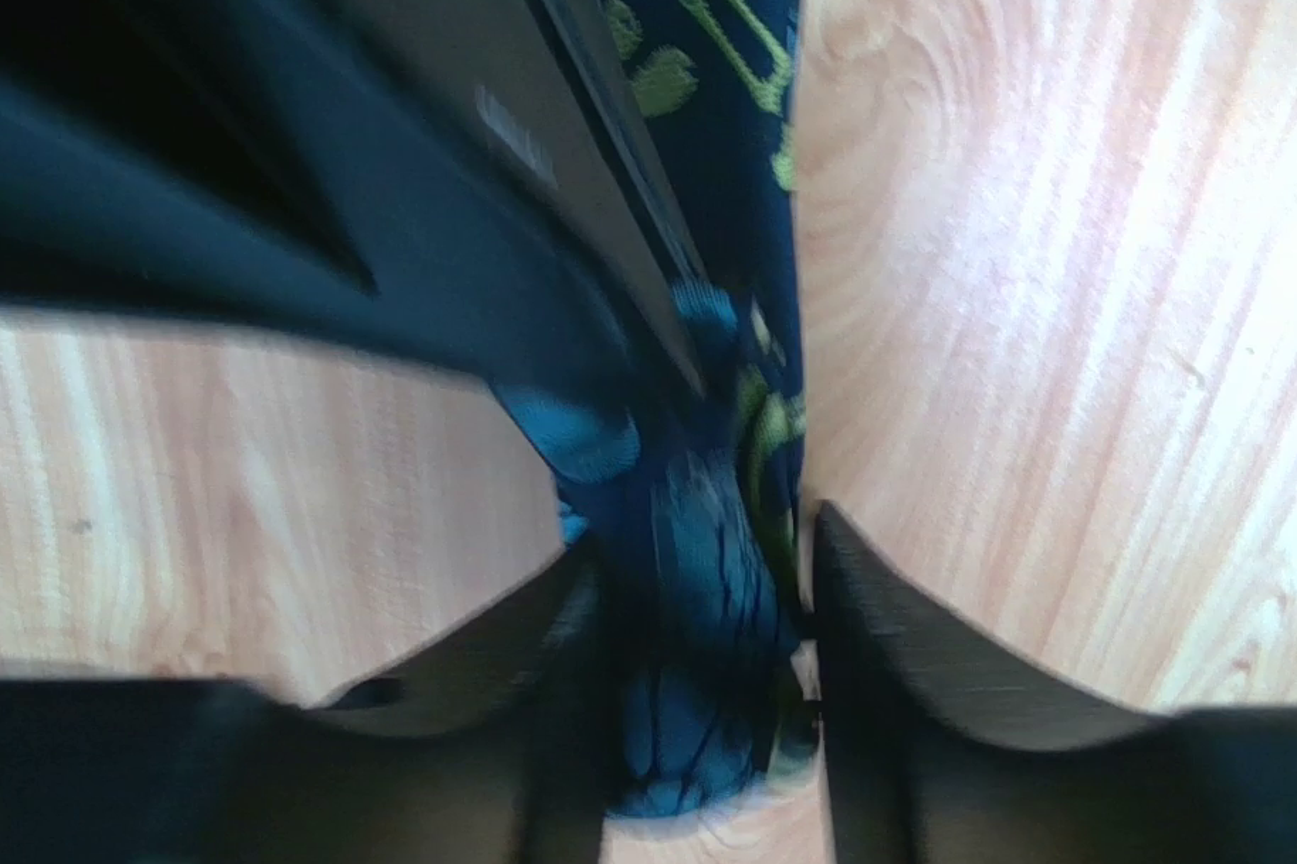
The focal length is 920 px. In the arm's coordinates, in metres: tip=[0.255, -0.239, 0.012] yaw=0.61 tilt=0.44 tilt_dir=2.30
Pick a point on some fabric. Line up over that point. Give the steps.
Fabric: pixel (674, 480)
Going straight down, the gripper lands at: (723, 526)
Offset right in the image ≈ -0.005 m
Offset up in the image ≈ 0.024 m
Image right, in the arm's axes = (cos(yaw), sin(yaw)) = (cos(0.61), sin(0.61)) = (0.820, 0.573)
Image up, in the arm's axes = (-sin(yaw), cos(yaw)) = (-0.573, 0.820)
Move = offset right · image right + offset up · image up = -0.005 · (0.820, 0.573) + 0.024 · (-0.573, 0.820) = (-0.018, 0.017) m
Target = tip + move = (0.255, -0.239) + (-0.018, 0.017) = (0.237, -0.222) m
Distance to move = √((-0.018)² + 0.017²) = 0.025 m
Already lined up (within 0.02 m)? 0.025 ≥ 0.02, so no
